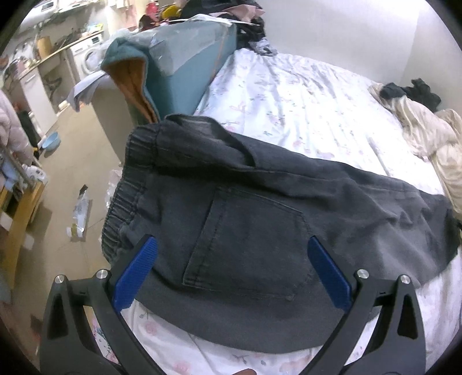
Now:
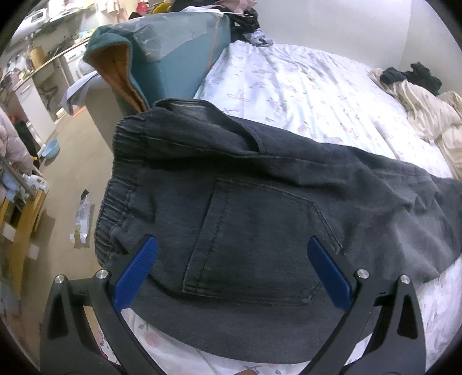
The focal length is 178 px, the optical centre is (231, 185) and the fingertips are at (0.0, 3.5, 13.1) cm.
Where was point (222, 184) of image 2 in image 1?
[221, 192]
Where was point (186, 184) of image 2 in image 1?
[190, 191]
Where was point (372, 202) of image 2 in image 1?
[356, 215]
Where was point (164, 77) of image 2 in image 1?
[174, 88]
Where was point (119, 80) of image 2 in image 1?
[133, 91]
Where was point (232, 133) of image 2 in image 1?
[233, 149]
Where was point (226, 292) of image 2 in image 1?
[220, 285]
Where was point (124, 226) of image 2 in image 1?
[132, 225]
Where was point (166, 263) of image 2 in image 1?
[169, 258]
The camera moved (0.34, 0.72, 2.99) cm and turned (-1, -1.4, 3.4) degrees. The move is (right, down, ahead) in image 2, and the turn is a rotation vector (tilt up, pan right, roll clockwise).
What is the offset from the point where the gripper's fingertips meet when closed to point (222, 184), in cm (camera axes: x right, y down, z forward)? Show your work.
Same point in image 1: (221, 192)
Lens distortion: small
Without the rotation = (221, 192) rotated by (1, 1.4, -3.4) degrees = (226, 189)
Disparity in y = 189 - 184 = 5 px, too small to triangulate
Depth by eye: about 21.0 cm
Right of the camera = (x - centre x) * depth / focal length = (222 - 231) * 21.0 / 178 = -1.1 cm
Down from the camera = (y - centre y) * depth / focal length = (184 - 185) * 21.0 / 178 = -0.1 cm
Offset = (right, down, depth) - fingertips = (-1.1, -0.1, 21.0) - (0.0, 3.5, 13.1) = (-1.1, -3.6, 7.9) cm
Between the fingers? no
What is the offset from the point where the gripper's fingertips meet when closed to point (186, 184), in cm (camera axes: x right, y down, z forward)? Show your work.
Same point in image 1: (190, 191)
Lens distortion: small
Without the rotation = (190, 191) rotated by (1, 1.4, -3.4) degrees = (195, 190)
Disparity in x = 195 - 186 = 9 px, too small to triangulate
Depth by eye: about 20.4 cm
Right of the camera = (x - centre x) * depth / focal length = (186 - 231) * 20.4 / 178 = -5.2 cm
Down from the camera = (y - centre y) * depth / focal length = (184 - 185) * 20.4 / 178 = -0.1 cm
Offset = (right, down, depth) - fingertips = (-5.2, -0.1, 20.4) - (0.0, 3.5, 13.1) = (-5.2, -3.6, 7.3) cm
Between the fingers? no
